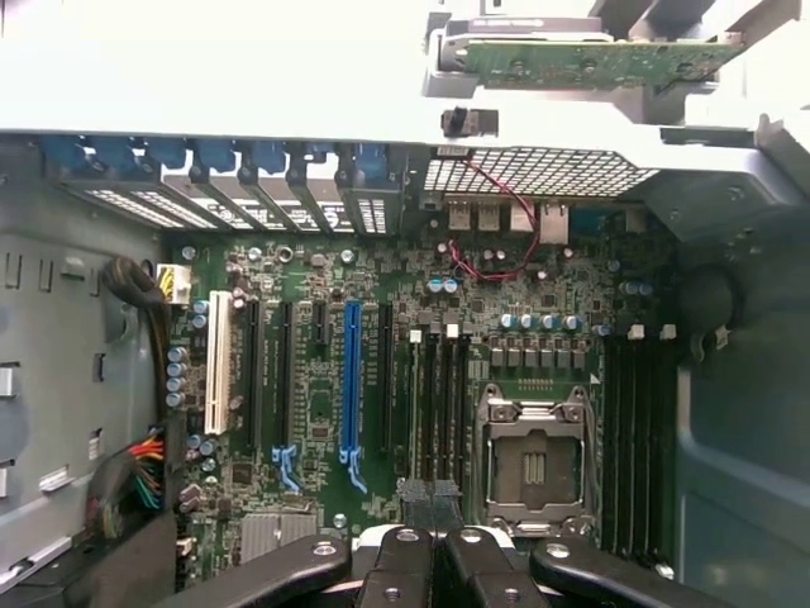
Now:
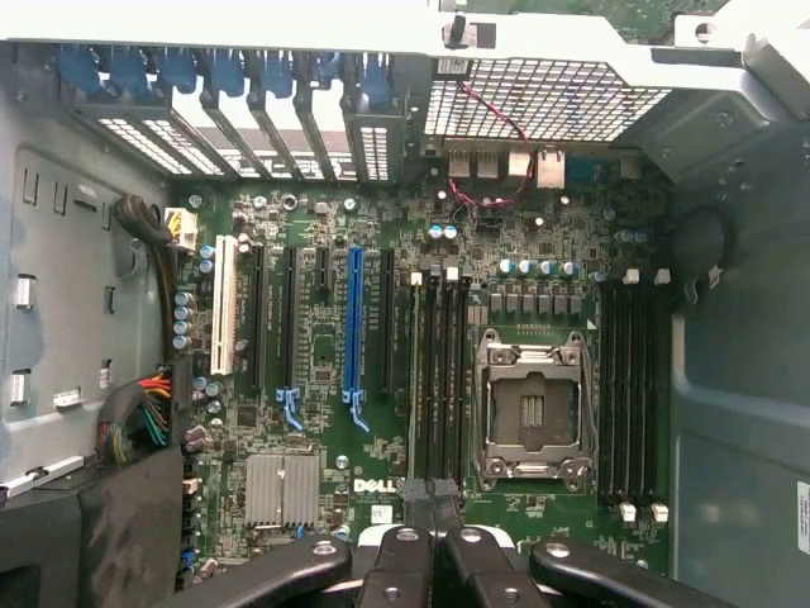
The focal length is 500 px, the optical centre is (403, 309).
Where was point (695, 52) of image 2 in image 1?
[705, 131]
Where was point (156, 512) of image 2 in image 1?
[148, 586]
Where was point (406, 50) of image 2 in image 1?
[404, 139]
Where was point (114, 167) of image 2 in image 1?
[103, 231]
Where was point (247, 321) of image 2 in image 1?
[242, 376]
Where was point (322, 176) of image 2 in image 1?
[318, 228]
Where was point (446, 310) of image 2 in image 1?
[446, 366]
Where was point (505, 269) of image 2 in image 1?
[507, 323]
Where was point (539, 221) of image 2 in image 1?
[542, 274]
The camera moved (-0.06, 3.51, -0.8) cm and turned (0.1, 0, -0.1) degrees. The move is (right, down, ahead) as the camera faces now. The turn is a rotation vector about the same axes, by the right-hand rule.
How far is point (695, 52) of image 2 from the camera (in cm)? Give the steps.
Match in image 1: (705, 131)
Lens distortion: small
Without the rotation = (705, 131) rotated by (-0.1, 0, 0.1) degrees = (705, 133)
Disparity in y = 133 − 52 = 81 px
Pixels from centre = 133 − 309 = -176 px
Depth = (focal length × move down − pixels from centre × move ahead) ÷ disparity = (500 × 3.51 − (-176) × (-0.8)) ÷ 81 = (1755 − 140.8) ÷ 81 = 1614.2 ÷ 81 = 19.9 cm
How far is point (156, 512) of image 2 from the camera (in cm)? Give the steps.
Match in image 1: (148, 586)
Lens distortion: small
Without the rotation = (148, 586) rotated by (-0.1, 0, 0.1) degrees = (147, 587)
Disparity in y = 587 − 512 = 75 px
Pixels from centre = 587 − 309 = 278 px
Depth = (focal length × move down − pixels from centre × move ahead) ÷ disparity = (500 × 3.51 − 278 × (-0.8)) ÷ 75 = (1755 − (-222.4)) ÷ 75 = 1977.4 ÷ 75 = 26.4 cm
